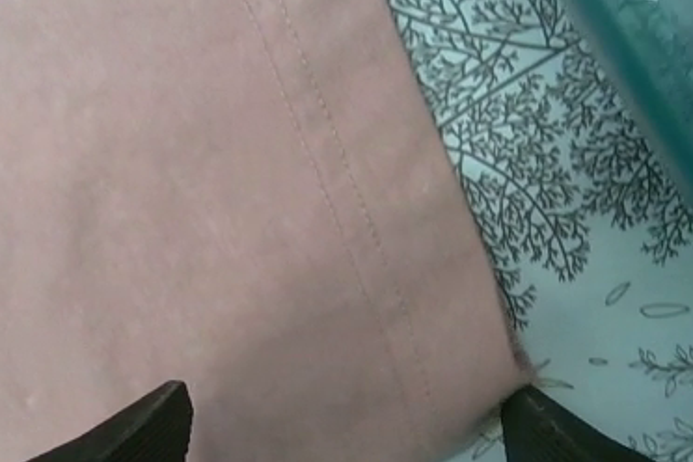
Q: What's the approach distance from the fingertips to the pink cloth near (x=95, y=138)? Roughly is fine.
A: 46 millimetres
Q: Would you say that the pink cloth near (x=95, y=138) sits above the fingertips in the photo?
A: yes
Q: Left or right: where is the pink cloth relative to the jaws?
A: left
